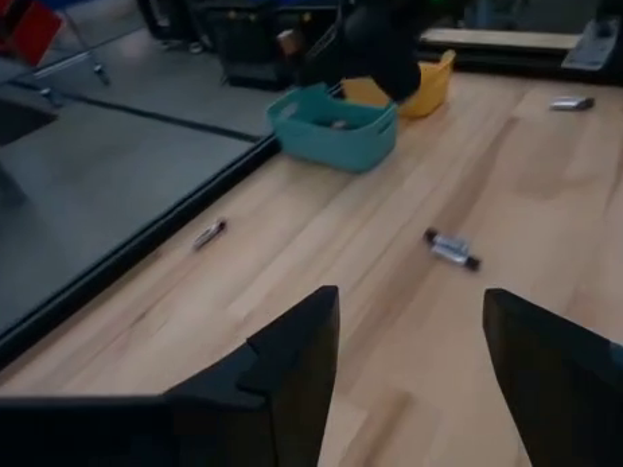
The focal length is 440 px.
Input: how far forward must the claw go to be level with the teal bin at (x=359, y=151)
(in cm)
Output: Estimated 38.8 centimeters.
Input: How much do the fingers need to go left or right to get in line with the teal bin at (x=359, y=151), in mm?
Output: 23 millimeters left or so.
